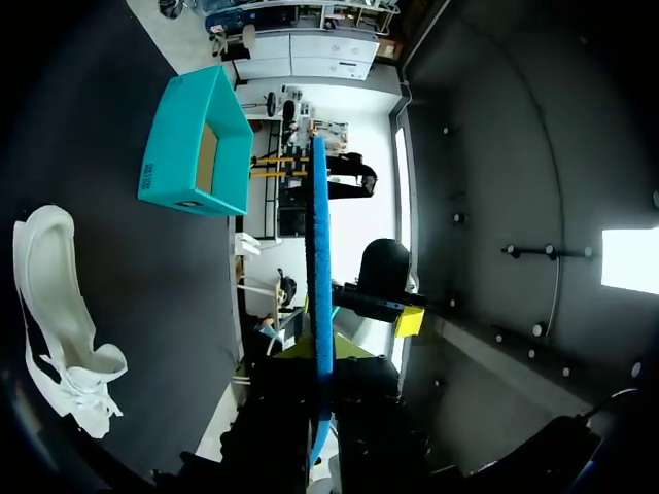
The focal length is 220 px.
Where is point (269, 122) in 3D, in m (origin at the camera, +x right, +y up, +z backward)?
(-0.921, 2.045, -2.916)

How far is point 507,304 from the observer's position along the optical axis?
1.823 metres

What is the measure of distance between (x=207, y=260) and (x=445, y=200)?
10.839 feet

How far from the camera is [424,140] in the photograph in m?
2.887

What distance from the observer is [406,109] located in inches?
110.99

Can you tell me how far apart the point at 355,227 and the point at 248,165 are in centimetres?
264.6

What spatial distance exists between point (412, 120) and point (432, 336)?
3.498 m

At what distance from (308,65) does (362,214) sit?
238.1 centimetres

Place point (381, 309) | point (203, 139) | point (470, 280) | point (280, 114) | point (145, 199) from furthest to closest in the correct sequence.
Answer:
1. point (470, 280)
2. point (280, 114)
3. point (203, 139)
4. point (145, 199)
5. point (381, 309)

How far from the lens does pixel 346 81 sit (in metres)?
2.481

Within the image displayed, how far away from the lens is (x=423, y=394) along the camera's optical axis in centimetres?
306.7

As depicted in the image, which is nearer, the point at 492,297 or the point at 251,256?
the point at 492,297

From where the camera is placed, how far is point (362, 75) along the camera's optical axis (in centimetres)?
233.8

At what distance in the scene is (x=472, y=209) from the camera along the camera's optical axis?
2484 mm

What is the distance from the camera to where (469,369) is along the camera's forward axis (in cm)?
228.2

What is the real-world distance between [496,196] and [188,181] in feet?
9.468

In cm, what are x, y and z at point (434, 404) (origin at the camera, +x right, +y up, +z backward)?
(199.1, -285.7, -296.9)

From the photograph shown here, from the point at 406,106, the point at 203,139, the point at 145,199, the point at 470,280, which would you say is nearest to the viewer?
the point at 145,199

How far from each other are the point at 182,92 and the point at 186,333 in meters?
0.592

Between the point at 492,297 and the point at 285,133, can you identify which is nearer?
the point at 492,297

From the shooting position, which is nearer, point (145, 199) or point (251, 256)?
point (145, 199)

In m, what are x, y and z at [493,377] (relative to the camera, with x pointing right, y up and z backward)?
(2.063, -1.550, -1.767)

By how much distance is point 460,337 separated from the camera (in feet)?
7.426
